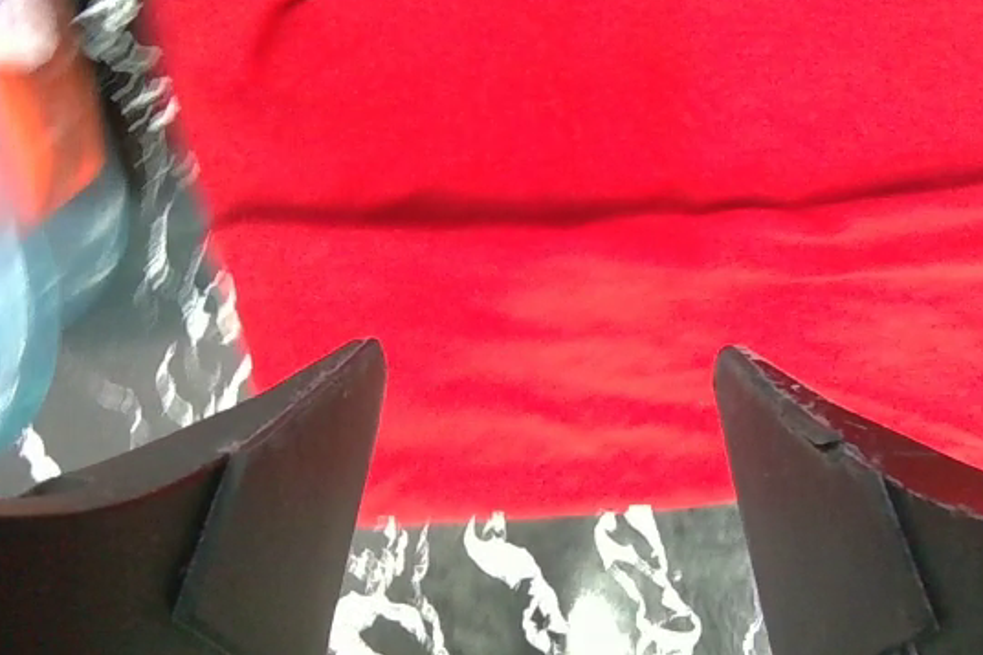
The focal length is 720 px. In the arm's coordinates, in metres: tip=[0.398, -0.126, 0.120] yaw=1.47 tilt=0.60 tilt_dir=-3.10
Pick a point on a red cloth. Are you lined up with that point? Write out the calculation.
Red cloth: pixel (795, 96)
Going straight down, the gripper lands at: (579, 261)
Gap right in the picture ≈ 0.065 m
Gap up in the picture ≈ 0.053 m
Picture right, in the arm's axes = (cos(yaw), sin(yaw)) = (cos(1.47), sin(1.47)) = (0.101, 0.995)
Picture up, in the arm's axes = (-sin(yaw), cos(yaw)) = (-0.995, 0.101)
Move = gap right × picture right + gap up × picture up = 0.065 × (0.101, 0.995) + 0.053 × (-0.995, 0.101) = (-0.046, 0.070) m
Goal = tip + move = (0.398, -0.126) + (-0.046, 0.070) = (0.352, -0.056) m
Distance to move = √((-0.046)² + 0.070²) = 0.084 m
Lined up (within 0.02 m)? 0.084 ≥ 0.02, so no
